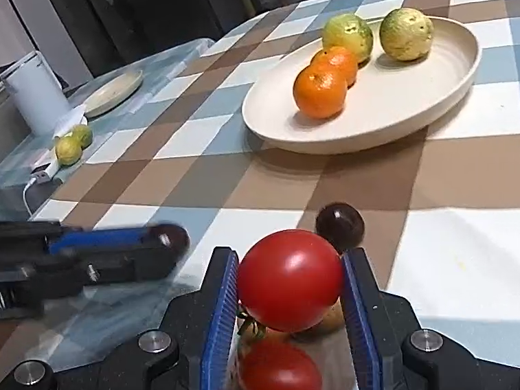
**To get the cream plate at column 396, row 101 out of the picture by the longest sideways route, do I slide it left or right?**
left

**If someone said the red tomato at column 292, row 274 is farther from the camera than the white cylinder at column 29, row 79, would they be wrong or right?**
wrong

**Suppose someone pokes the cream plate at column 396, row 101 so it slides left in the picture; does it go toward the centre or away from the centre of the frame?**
toward the centre

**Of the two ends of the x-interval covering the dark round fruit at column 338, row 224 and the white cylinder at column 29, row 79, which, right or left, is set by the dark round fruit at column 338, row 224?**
right

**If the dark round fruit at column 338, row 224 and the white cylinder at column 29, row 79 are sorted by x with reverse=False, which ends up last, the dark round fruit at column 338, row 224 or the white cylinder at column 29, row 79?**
the dark round fruit

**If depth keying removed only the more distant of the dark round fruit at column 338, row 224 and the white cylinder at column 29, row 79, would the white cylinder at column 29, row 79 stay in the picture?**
no

